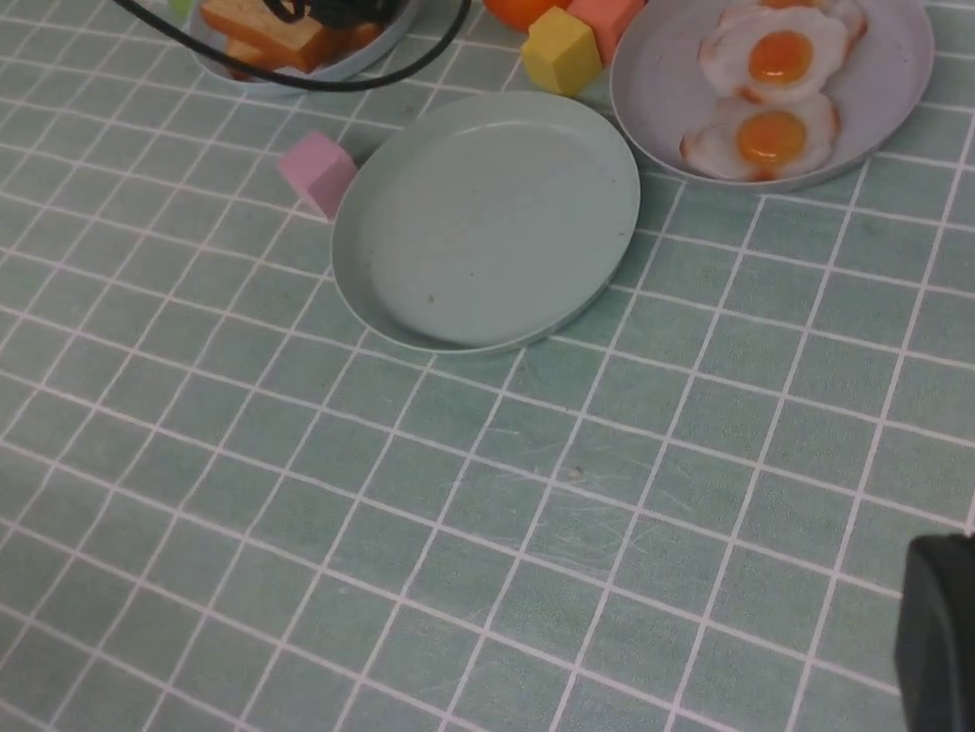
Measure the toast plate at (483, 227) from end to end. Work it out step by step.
Real span ≈ 18.6 cm
Endpoints: (335, 222), (635, 222)
Span in pixels = 635 - 335 = 300 px
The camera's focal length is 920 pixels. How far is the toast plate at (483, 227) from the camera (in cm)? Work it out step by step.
Distance from the camera = focal length · real span / span in pixels = 920 · 18.6 / 300 = 57.0 cm
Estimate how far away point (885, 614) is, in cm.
40.8
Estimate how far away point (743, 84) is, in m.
0.559
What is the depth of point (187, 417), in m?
0.549
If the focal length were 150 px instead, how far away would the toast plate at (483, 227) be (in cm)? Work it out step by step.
Distance from the camera = focal length · real span / span in pixels = 150 · 18.6 / 300 = 9.3 cm
